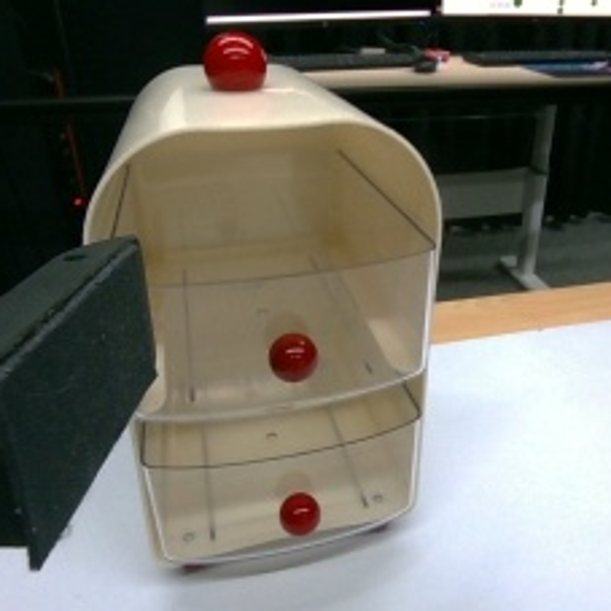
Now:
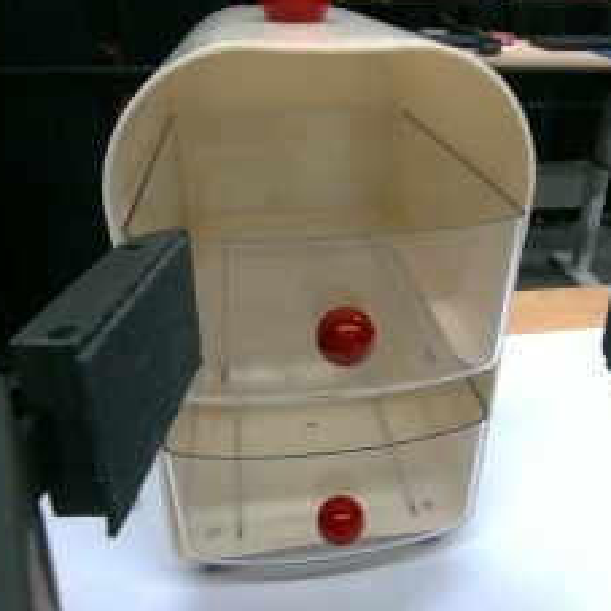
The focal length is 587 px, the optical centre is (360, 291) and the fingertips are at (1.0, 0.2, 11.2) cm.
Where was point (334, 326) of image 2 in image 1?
[284, 349]
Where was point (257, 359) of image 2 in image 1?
[219, 379]
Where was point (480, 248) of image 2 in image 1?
[405, 275]
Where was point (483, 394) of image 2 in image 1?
[416, 396]
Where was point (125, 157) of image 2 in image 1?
[100, 216]
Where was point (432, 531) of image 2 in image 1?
[381, 519]
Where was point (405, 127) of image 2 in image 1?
[341, 168]
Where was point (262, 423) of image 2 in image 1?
[227, 436]
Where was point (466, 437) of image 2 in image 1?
[405, 434]
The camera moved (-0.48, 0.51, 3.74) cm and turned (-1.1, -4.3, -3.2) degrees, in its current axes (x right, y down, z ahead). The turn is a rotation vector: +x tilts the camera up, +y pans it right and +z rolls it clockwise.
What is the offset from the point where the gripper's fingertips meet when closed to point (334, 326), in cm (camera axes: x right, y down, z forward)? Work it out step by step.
In image 1: (284, 349)
Lens distortion: small
With the camera's turn undone = (284, 349) rotated by (1.1, 4.3, 3.2) degrees = (326, 334)
Disparity in x = 326 - 334 = -8 px, too small to triangulate
Estimated depth ≈ 16.6 cm
Right of the camera = (x - centre x) · depth / focal length = (334 - 360) · 16.6 / 587 = -0.7 cm
Down from the camera = (y - centre y) · depth / focal length = (326 - 291) · 16.6 / 587 = 1.0 cm
Offset = (right, down, depth) - fingertips = (-0.7, 1.0, 16.6) - (1.0, 0.2, 11.2) = (-1.7, 0.8, 5.4) cm
Between the fingers? no
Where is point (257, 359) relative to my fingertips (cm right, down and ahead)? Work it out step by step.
In image 1: (219, 379)
Lens distortion: small
With the camera's turn undone = (219, 379) rotated by (1.1, 4.3, 3.2) degrees = (261, 360)
Disparity in x = 261 - 257 = 4 px, too small to triangulate
Estimated depth ≈ 18.5 cm
Right of the camera = (x - centre x) · depth / focal length = (257 - 360) · 18.5 / 587 = -3.2 cm
Down from the camera = (y - centre y) · depth / focal length = (359 - 291) · 18.5 / 587 = 2.1 cm
Offset = (right, down, depth) - fingertips = (-3.2, 2.1, 18.5) - (1.0, 0.2, 11.2) = (-4.2, 1.9, 7.3) cm
Between the fingers? no
